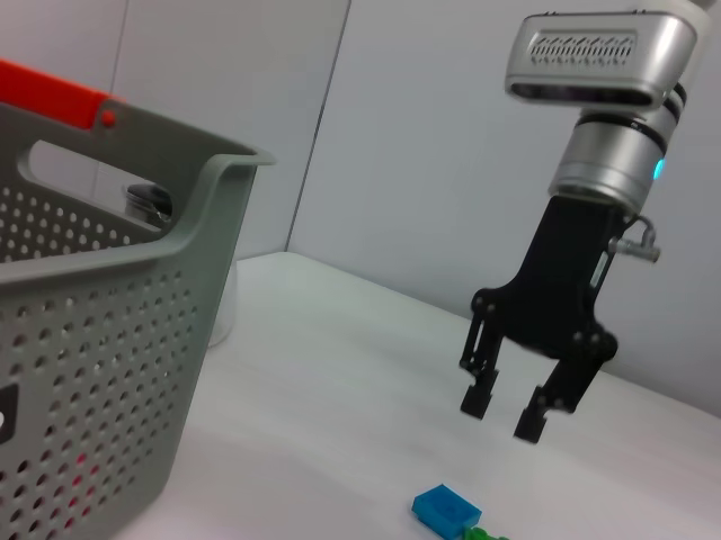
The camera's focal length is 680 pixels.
Relative to the camera, is the point at (19, 365) farther off than the point at (641, 282)? Answer yes or no. Answer: no
Relative to the camera, is the point at (669, 469) farther off than the point at (436, 498)? Answer yes or no. Answer: yes
Relative to the camera, is the point at (203, 21) farther off than the point at (434, 80)? Answer yes or no. Answer: no
Along the viewing direction, how far away is the point at (647, 340)? Give it in centimeters. Number only. Answer: 82.9
